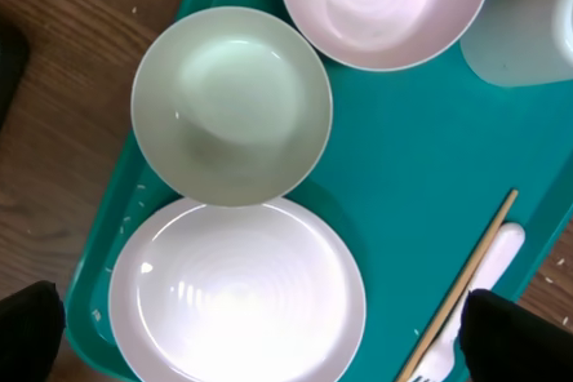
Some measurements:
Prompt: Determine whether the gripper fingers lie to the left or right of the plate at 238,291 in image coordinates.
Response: right

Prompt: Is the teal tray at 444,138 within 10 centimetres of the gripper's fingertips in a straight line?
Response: no

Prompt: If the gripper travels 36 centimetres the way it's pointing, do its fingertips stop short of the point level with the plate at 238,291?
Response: no

